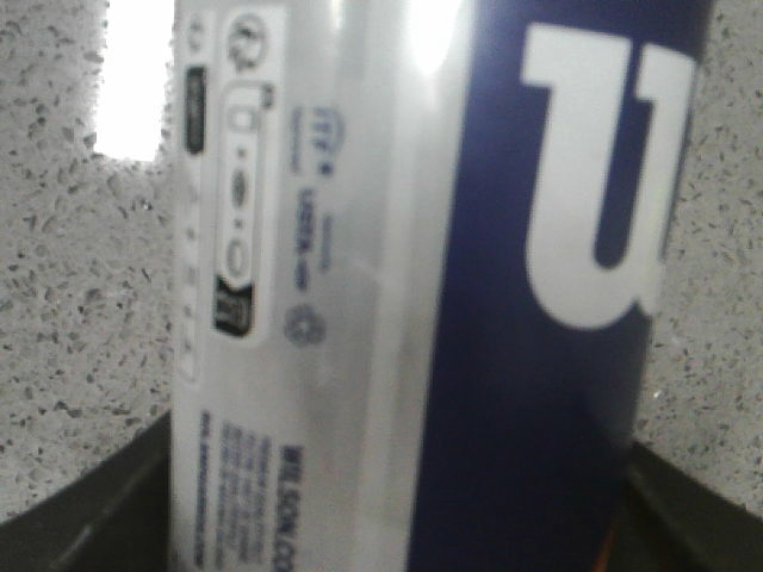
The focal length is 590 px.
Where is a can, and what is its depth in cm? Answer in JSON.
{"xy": [425, 187], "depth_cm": 6.7}
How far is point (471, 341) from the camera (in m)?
0.072
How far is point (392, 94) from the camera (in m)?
0.065
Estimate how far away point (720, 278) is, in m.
0.162
